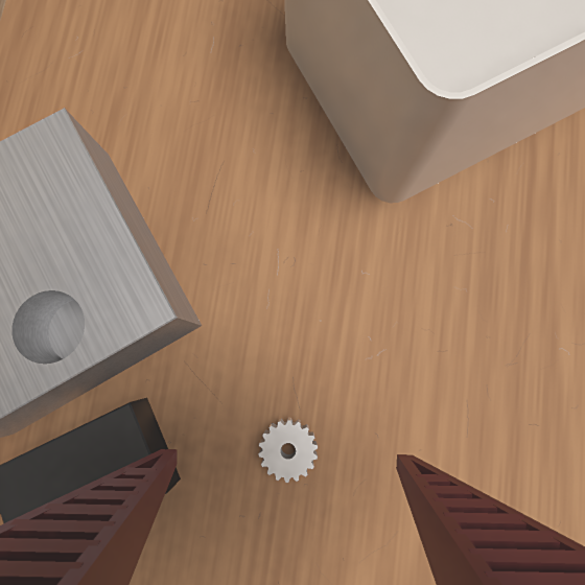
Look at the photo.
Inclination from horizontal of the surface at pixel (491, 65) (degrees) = 0
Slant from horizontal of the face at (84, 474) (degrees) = 0
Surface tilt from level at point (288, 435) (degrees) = 0
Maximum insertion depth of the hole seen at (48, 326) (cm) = 2.4
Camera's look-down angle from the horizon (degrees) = 81
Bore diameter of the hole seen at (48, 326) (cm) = 2.9
